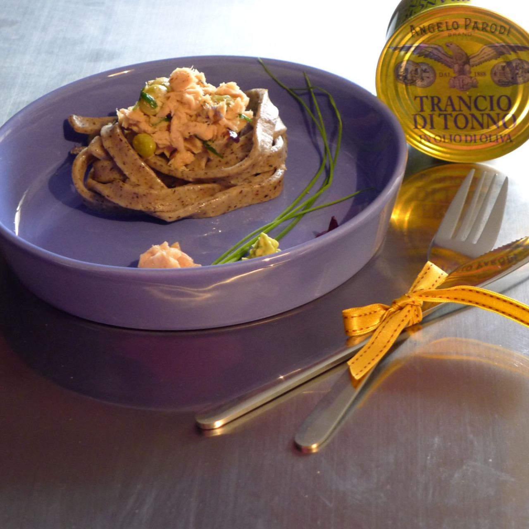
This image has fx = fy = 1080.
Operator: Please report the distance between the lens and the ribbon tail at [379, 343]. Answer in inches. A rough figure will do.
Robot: 17 in.
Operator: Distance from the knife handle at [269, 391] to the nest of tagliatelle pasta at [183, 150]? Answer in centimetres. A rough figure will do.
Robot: 16 cm.
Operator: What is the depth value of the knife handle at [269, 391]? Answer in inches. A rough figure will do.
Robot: 16 in.
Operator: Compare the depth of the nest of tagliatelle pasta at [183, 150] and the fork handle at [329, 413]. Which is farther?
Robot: The nest of tagliatelle pasta.
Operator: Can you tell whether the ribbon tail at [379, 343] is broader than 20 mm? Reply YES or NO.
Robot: NO.
